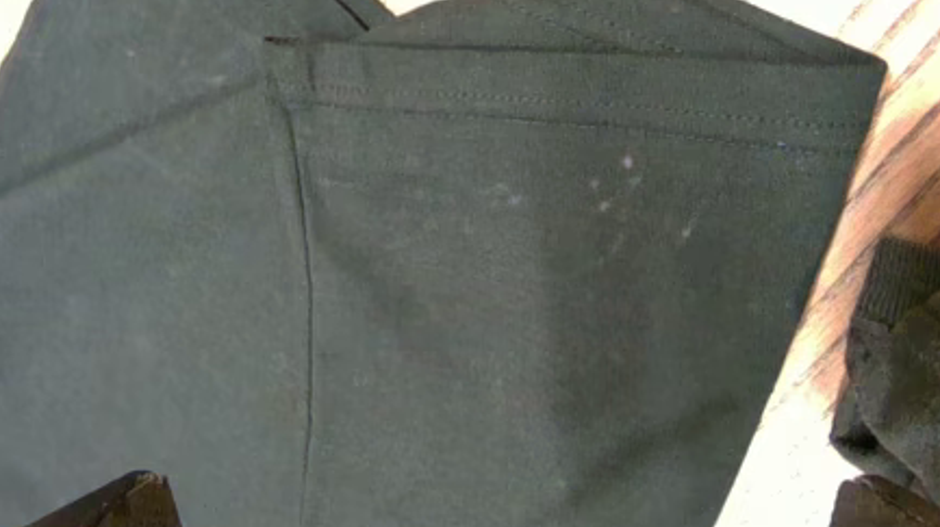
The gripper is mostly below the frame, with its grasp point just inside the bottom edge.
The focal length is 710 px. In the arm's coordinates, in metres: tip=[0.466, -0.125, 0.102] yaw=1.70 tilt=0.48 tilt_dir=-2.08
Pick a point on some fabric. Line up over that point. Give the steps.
Fabric: at (370, 267)
Where the gripper would land: (653, 327)
Gap right in the image ≈ -0.091 m
Gap up in the image ≈ 0.010 m
Image right, in the arm's axes = (cos(yaw), sin(yaw)) = (cos(1.70), sin(1.70)) = (-0.129, 0.992)
Image up, in the arm's axes = (-sin(yaw), cos(yaw)) = (-0.992, -0.129)
Move = gap right * image right + gap up * image up = -0.091 * (-0.129, 0.992) + 0.010 * (-0.992, -0.129) = (0.002, -0.092) m
Goal = tip + move = (0.466, -0.125) + (0.002, -0.092) = (0.468, -0.217) m
Length of the move = sqrt(0.002^2 + (-0.092)^2) = 0.092 m
Already lined up (within 0.02 m)? 0.092 >= 0.02, so no
